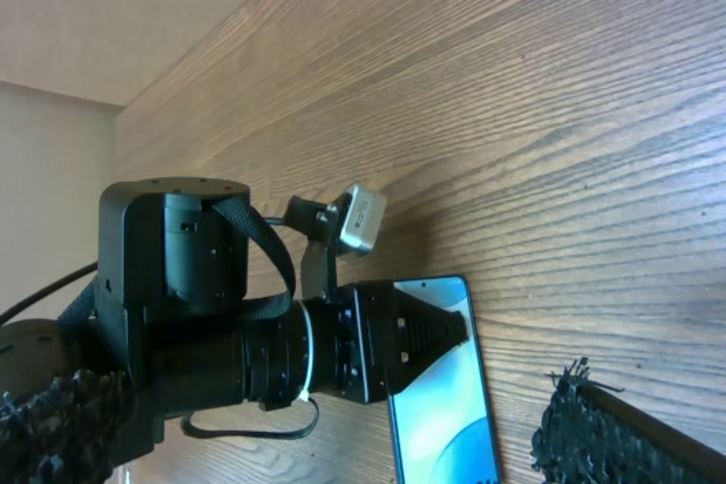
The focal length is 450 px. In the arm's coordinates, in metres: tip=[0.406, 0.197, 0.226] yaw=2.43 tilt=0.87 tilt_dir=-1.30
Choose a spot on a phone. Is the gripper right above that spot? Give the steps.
Phone: pixel (440, 414)
Spot straight below the gripper: (618, 297)
Error right in the image: about -0.098 m
Error up in the image: about -0.087 m
Image right, in the arm's axes = (cos(yaw), sin(yaw)) = (cos(2.43), sin(2.43)) = (-0.757, 0.653)
Image up, in the arm's axes = (-sin(yaw), cos(yaw)) = (-0.653, -0.757)
Move = error right * image right + error up * image up = -0.098 * (-0.757, 0.653) + (-0.087) * (-0.653, -0.757) = (0.131, 0.002) m
Goal = tip + move = (0.406, 0.197) + (0.131, 0.002) = (0.537, 0.199) m
Distance to move = sqrt(0.131^2 + 0.002^2) = 0.131 m
Lined up (within 0.02 m)? 0.131 >= 0.02, so no
